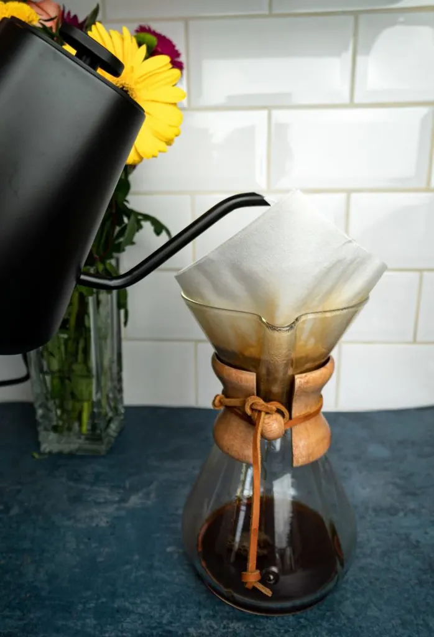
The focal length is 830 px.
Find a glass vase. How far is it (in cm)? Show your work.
Location: (81, 377)
Endpoints: (71, 452), (92, 290)
Size in the image = √((92 − 71)² + (452 − 290)²) = 163 px
Physical size ≈ 16.0 cm
Depth = focal length × physical size ÷ size in the image = 830 × 16.0 ÷ 163 = 81.5 cm
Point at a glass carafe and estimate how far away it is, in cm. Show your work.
Location: (284, 468)
Endpoints: (269, 613), (272, 325)
Size in the image = √((272 − 269)² + (613 − 325)²) = 288 px
Physical size ≈ 21.1 cm
Depth = focal length × physical size ÷ size in the image = 830 × 21.1 ÷ 288 = 60.8 cm
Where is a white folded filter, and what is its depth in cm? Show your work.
Location: (283, 267)
Endpoints: (176, 278), (378, 259)
Size in the image = √((378 − 176)² + (278 − 259)²) = 203 px
Physical size ≈ 13.5 cm
Depth = focal length × physical size ÷ size in the image = 830 × 13.5 ÷ 203 = 55.2 cm
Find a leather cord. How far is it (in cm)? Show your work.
Location: (258, 420)
Endpoints: (252, 586), (260, 399)
Size in the image = √((260 − 252)² + (586 − 399)²) = 187 px
Physical size ≈ 13.0 cm
Depth = focal length × physical size ÷ size in the image = 830 × 13.0 ÷ 187 = 57.7 cm
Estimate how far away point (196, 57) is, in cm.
83.4
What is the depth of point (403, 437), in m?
0.871
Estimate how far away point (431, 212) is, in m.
0.864
